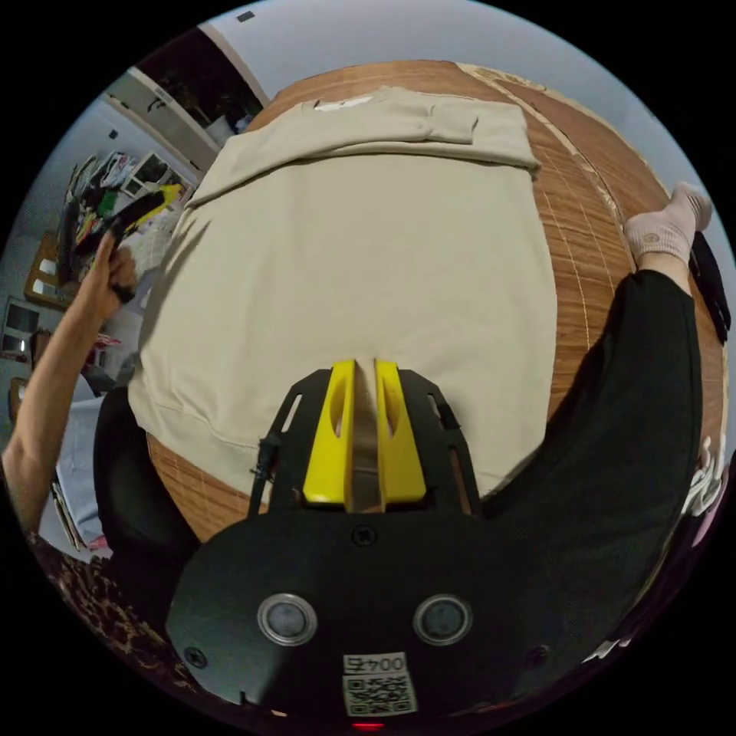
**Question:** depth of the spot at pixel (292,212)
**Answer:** From the viewpoint of this photo, the spot at pixel (292,212) is 20.8 centimetres away.

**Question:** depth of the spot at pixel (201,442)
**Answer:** From the viewpoint of this photo, the spot at pixel (201,442) is 19.8 centimetres away.

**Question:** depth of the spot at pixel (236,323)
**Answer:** From the viewpoint of this photo, the spot at pixel (236,323) is 20.7 centimetres away.

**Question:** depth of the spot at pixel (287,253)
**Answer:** From the viewpoint of this photo, the spot at pixel (287,253) is 20.5 centimetres away.

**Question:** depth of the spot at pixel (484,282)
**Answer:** From the viewpoint of this photo, the spot at pixel (484,282) is 15.8 centimetres away.

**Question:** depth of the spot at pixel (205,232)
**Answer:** From the viewpoint of this photo, the spot at pixel (205,232) is 24.2 centimetres away.

